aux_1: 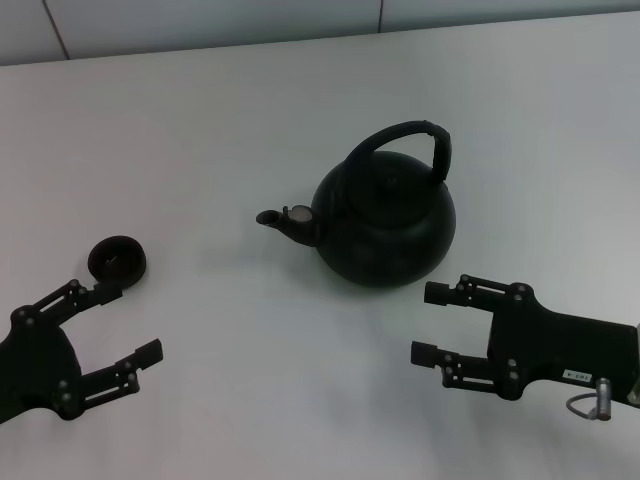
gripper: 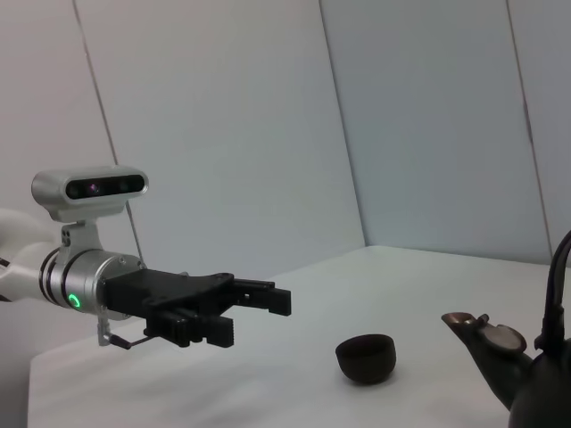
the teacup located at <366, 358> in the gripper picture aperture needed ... 4.8 centimetres.
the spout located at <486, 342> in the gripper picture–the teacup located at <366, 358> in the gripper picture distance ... 17.5 centimetres.
